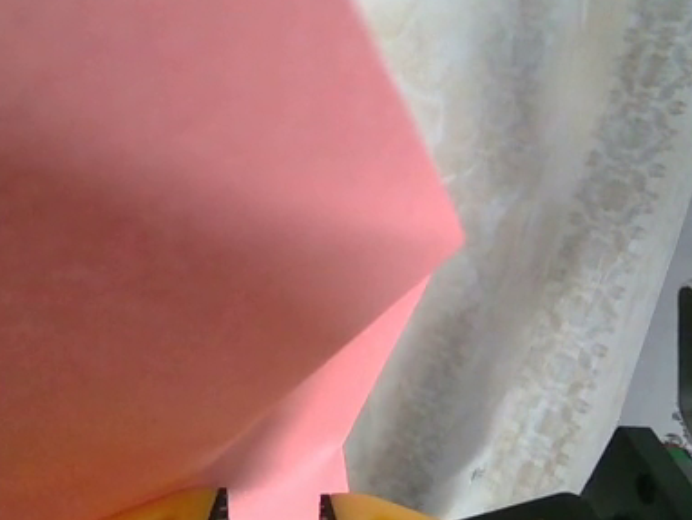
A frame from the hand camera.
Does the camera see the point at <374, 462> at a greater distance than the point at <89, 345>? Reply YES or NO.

YES

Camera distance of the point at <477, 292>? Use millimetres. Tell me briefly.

Measured from the camera, the point at <477, 292> is 183 mm away.

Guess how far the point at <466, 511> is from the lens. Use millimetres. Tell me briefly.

The distance from the camera to the point at <466, 511> is 243 mm.

